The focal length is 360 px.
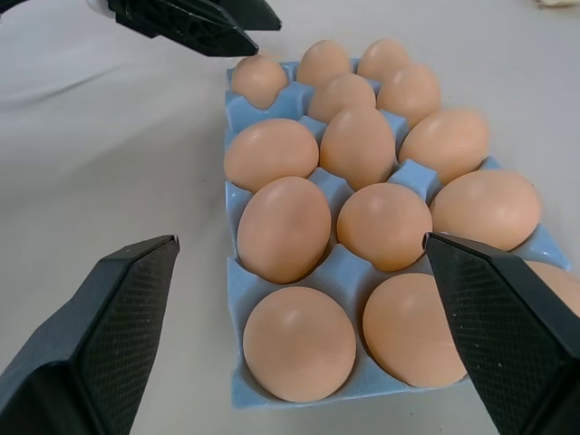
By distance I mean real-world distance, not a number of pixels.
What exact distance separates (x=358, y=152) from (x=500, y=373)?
123 mm

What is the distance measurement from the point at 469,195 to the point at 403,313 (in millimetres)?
67

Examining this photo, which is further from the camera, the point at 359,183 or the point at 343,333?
the point at 359,183

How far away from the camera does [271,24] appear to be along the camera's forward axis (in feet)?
0.87

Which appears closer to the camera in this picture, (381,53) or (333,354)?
(333,354)

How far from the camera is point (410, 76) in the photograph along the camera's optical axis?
21.2 cm

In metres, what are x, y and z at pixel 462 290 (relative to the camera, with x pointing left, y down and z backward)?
(-0.041, 0.017, -0.081)

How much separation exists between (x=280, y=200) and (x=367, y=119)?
0.07m

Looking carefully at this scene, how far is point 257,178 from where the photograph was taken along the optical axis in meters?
0.17

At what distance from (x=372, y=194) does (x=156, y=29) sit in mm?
158

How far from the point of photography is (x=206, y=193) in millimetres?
222

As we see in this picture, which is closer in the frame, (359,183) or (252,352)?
(252,352)

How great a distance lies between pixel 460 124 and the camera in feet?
0.58

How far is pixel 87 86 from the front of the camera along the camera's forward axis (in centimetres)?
30.8

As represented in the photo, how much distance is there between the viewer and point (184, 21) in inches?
7.84

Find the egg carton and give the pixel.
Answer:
(245, 288)

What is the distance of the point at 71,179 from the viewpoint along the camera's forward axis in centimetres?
23.0

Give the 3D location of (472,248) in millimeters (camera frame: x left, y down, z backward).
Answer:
(-42, 7, -80)
